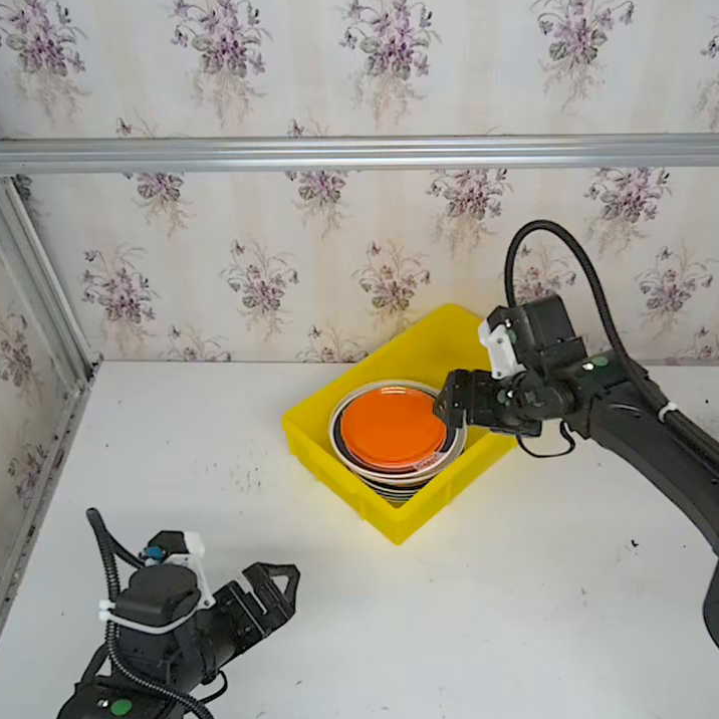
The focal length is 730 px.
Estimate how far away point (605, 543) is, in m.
1.018
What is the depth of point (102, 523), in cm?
67.8
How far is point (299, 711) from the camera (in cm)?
86.8
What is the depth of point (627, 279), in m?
1.182
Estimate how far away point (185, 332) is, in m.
1.236
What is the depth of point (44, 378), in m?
1.167
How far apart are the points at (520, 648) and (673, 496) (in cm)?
37.7
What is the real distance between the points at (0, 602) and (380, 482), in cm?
54.2
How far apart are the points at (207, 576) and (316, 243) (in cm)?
59.4
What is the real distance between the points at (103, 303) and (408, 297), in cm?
49.6
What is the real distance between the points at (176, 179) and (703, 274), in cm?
82.9
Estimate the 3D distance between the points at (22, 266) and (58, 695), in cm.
71.7
